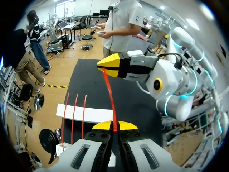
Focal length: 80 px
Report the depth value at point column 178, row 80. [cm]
12.7

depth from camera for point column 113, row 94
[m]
0.509

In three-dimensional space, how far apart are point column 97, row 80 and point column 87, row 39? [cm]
172.9

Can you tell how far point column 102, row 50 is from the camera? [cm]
205.9

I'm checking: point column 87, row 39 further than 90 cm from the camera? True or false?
true

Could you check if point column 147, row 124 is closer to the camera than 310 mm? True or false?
false

